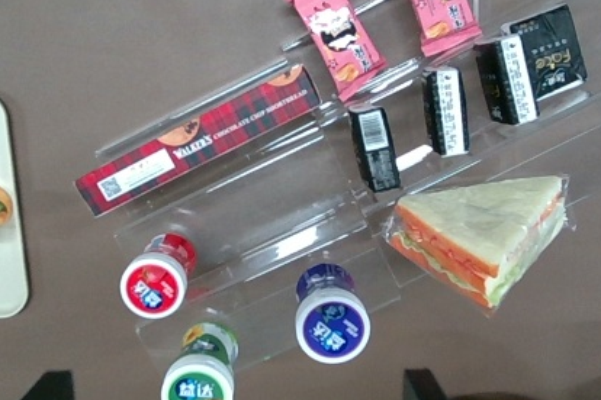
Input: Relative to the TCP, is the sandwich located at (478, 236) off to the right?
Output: yes
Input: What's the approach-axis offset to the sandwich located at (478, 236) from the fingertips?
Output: 24.5 centimetres.
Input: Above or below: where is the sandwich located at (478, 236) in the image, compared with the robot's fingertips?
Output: Above.
